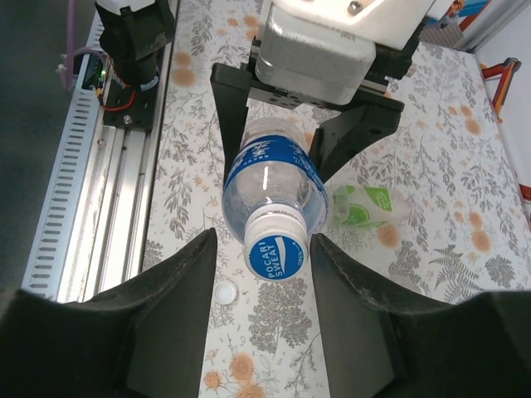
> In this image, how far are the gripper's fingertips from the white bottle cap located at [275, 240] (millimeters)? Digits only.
8
